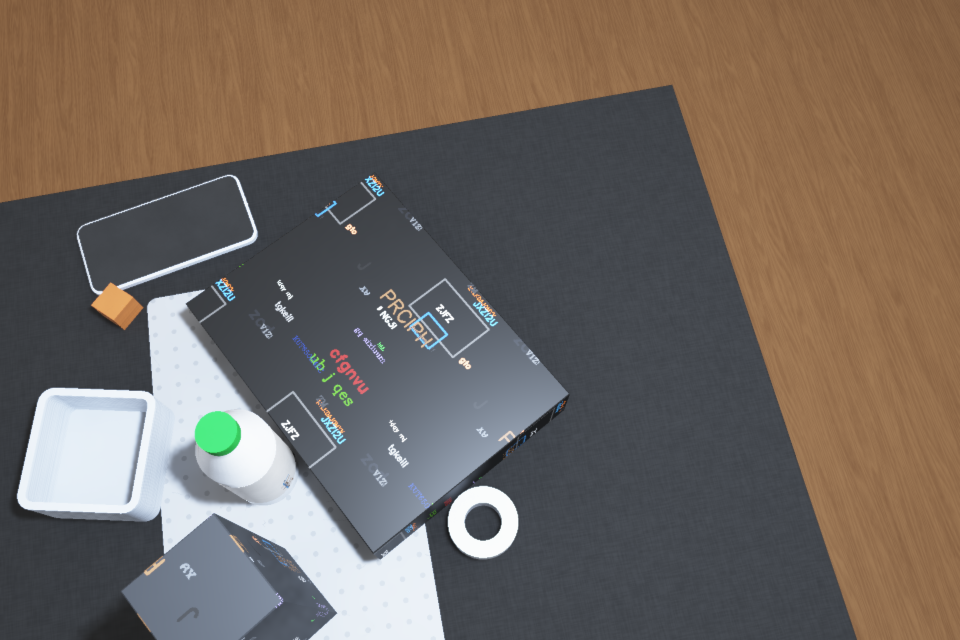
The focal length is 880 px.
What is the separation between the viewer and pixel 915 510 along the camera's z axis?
65.82 inches

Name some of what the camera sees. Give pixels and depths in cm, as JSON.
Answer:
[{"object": "bin", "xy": [97, 455], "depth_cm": 77.2}, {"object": "phone", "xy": [166, 234], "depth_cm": 84.2}]

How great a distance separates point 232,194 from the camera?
0.86 metres

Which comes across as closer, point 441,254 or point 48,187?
point 441,254

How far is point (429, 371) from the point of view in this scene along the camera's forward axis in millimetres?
745

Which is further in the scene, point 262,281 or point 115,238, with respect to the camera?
point 115,238

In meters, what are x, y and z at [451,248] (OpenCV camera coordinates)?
(-0.027, -0.069, 0.847)

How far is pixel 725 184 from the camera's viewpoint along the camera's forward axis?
191.3 centimetres

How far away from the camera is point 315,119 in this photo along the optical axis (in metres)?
1.97

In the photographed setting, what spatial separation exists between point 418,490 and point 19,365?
0.40 metres

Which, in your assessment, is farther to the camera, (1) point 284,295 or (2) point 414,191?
(2) point 414,191

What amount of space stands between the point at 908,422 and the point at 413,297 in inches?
52.65

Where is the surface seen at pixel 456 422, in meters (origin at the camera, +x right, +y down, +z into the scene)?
(-0.019, 0.085, 0.729)

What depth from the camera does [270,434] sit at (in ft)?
2.20

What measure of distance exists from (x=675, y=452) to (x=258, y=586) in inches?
15.66

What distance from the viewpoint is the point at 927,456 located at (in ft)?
5.60

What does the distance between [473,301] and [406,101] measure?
131.7cm

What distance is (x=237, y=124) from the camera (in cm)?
196.2
